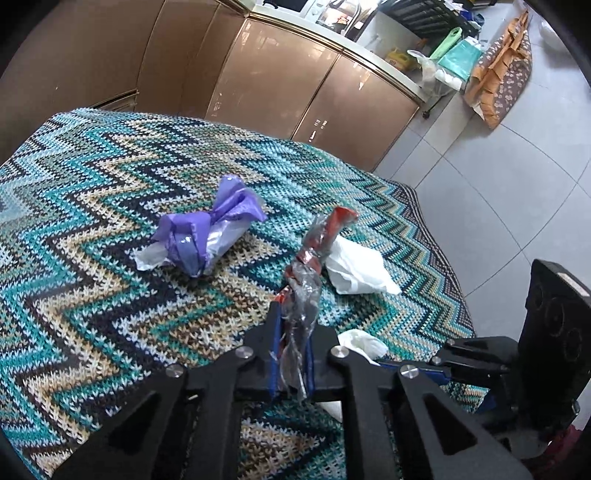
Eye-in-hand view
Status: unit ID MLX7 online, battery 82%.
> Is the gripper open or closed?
The gripper is closed on a crumpled, shiny wrapper.
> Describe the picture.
A black gripper holds a crumpled silver and red wrapper over a zigzag-patterned cloth with a purple wrapper and white crumpled pieces on it, with brown cabinets and a pale tiled floor behind.
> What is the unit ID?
The unit ID is MLX7.
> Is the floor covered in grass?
No, the floor is covered in pale tiles.
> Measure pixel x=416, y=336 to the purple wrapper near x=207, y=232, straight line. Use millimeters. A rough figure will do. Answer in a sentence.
They're about 187 mm apart.
